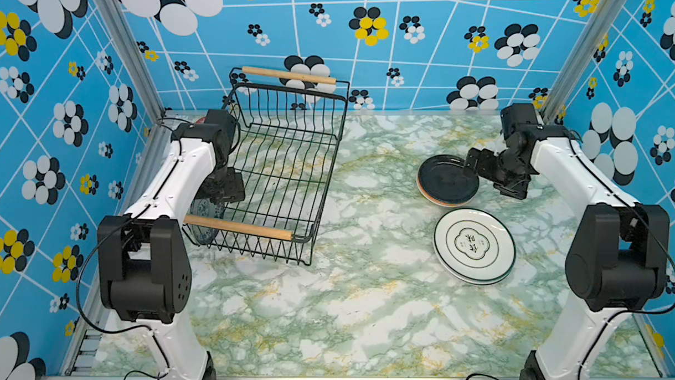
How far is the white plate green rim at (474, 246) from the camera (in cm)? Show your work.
Opposite edges: (433, 246), (515, 246)
Physical size ≈ 18.3 cm
Size in the image = 515 - 433 = 82 px
Focal length ≈ 410 px
Distance = focal length * physical size / size in the image = 410 * 18.3 / 82 = 91.5 cm
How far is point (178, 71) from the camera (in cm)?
115.2
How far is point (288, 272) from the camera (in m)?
0.918
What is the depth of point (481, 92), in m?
1.217
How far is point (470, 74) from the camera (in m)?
1.172
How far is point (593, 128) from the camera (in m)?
1.070
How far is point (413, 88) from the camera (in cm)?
119.9
